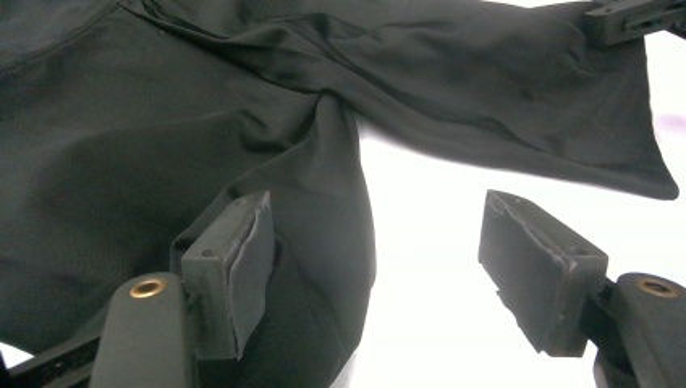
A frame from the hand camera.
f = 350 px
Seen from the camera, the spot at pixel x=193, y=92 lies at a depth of 203 mm.
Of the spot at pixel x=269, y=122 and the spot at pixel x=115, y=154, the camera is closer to the spot at pixel x=115, y=154.
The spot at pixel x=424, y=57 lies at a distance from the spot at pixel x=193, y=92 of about 145 mm.
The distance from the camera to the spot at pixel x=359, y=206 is 175 mm.
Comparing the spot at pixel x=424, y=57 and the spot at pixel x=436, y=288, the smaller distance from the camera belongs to the spot at pixel x=436, y=288.
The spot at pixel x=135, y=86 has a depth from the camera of 198 mm.
